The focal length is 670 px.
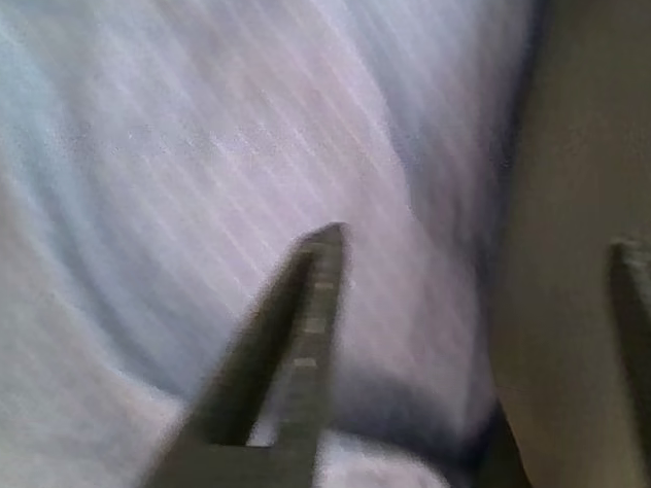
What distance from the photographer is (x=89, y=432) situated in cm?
21.5

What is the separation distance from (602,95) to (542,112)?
0.76 inches

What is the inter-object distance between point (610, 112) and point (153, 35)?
13.9 centimetres

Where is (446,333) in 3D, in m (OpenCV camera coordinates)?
(0.041, 0.030, 0.229)

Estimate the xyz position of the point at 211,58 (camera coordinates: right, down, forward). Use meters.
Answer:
(-0.033, -0.055, 0.205)

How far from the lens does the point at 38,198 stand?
20.9cm

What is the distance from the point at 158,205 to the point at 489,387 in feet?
0.417

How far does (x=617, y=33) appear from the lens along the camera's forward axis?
0.204 metres

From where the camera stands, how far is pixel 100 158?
0.211 meters

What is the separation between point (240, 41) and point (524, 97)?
3.61 inches

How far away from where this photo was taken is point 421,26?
0.212 metres

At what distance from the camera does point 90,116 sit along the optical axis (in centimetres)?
21.0

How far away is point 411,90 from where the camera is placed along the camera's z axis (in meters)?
0.212

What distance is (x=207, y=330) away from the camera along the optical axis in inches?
8.64

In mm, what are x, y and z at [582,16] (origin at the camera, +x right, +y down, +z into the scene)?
(81, -73, 208)

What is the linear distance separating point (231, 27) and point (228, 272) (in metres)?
0.073

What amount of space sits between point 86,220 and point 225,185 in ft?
0.136

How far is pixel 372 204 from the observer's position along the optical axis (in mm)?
215
